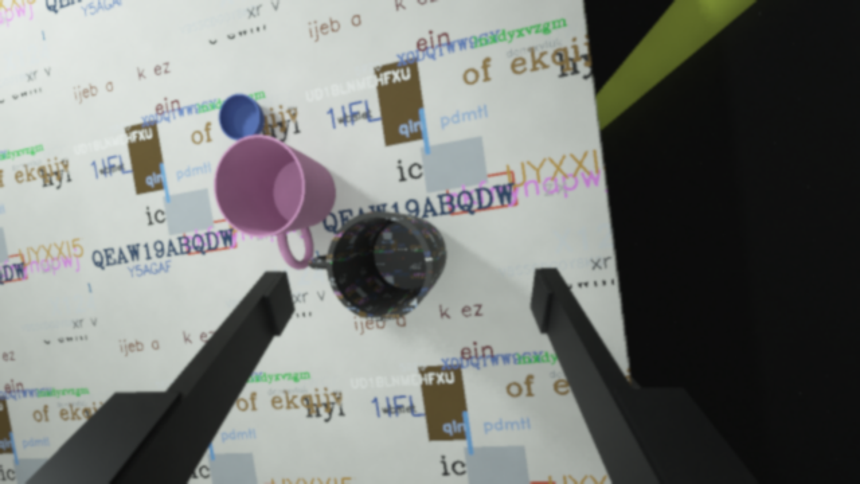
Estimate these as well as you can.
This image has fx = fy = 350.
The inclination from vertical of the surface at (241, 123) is 88°.
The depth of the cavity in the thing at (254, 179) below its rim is 8.2 cm.
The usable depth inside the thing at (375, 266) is 10.4 cm.
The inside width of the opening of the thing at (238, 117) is 5.0 cm.
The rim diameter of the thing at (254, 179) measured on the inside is 9.4 cm.
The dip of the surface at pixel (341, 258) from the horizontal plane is 90°.
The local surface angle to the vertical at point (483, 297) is 90°.
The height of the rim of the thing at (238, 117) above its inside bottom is 1.6 cm.
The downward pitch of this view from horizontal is 79°.
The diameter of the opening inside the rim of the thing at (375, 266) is 8.3 cm.
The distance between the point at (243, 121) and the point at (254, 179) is 8.7 cm.
